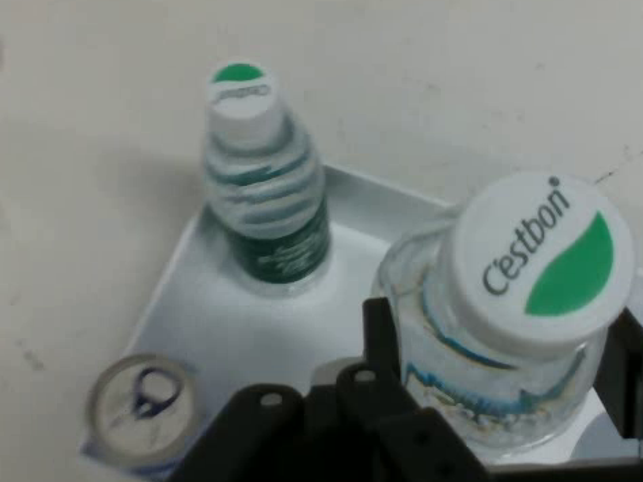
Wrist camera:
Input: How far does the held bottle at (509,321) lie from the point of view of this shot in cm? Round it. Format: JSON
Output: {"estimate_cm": 14}
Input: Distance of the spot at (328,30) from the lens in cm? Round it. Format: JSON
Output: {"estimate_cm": 58}
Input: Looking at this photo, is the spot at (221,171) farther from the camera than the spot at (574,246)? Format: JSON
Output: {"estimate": true}
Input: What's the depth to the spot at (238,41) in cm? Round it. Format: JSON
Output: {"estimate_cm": 58}
